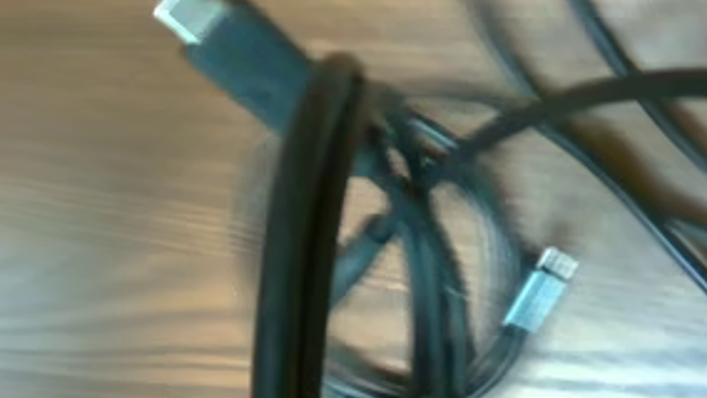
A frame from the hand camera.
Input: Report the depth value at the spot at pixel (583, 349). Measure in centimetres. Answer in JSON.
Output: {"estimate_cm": 25}
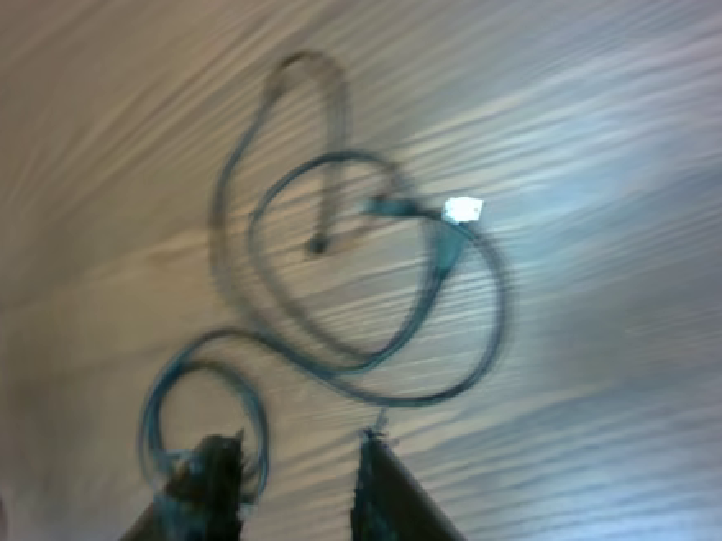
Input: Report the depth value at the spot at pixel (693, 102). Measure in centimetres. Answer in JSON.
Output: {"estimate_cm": 28}
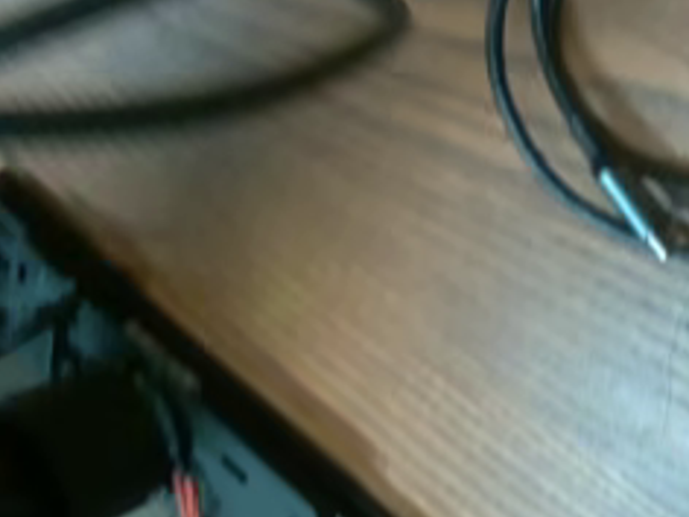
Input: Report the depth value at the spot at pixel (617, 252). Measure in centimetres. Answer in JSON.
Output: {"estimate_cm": 27}
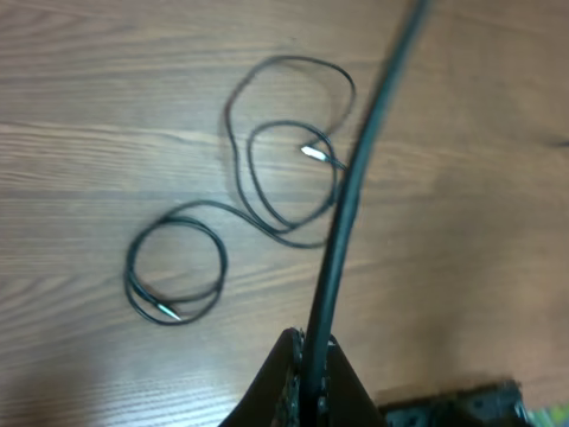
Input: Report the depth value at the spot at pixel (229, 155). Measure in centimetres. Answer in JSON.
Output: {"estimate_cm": 48}
